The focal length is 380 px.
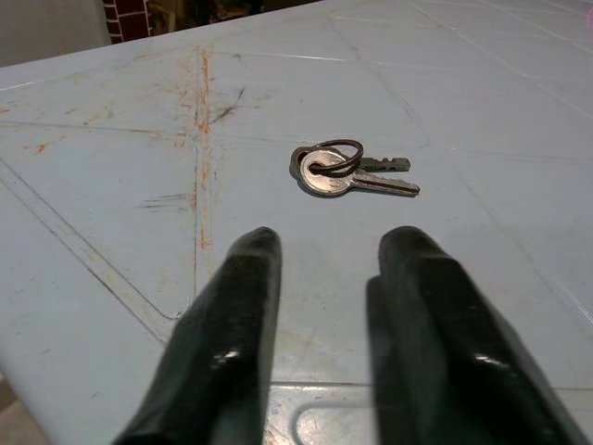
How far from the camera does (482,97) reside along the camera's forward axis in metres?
0.238

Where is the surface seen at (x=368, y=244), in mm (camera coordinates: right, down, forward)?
(24, 8, 130)

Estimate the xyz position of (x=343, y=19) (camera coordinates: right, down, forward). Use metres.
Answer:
(0.042, -0.185, 0.344)

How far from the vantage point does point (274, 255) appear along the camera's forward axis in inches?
3.88

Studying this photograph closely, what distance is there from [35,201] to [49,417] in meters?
0.080

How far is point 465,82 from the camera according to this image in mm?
256

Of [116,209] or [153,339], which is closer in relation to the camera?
[153,339]

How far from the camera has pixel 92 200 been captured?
0.439 ft

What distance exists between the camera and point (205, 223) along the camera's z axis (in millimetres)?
130

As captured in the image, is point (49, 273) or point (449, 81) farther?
point (449, 81)

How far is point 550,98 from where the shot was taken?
24.7cm

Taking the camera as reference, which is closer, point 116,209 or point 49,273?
point 49,273

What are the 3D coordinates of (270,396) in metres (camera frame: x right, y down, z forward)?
(-0.007, 0.041, 0.088)

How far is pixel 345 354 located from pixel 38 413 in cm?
7.2

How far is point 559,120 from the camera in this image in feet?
0.732

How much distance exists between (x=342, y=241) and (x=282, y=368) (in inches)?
1.98

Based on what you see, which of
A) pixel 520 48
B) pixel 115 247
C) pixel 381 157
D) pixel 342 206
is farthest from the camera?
pixel 520 48

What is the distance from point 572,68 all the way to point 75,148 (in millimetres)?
357

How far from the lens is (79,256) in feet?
0.378

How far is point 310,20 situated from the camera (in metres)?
0.333

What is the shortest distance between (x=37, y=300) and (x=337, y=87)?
0.618 feet

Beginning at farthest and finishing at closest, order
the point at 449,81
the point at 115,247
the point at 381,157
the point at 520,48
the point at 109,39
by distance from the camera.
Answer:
1. the point at 109,39
2. the point at 520,48
3. the point at 449,81
4. the point at 381,157
5. the point at 115,247

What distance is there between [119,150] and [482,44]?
12.47 inches
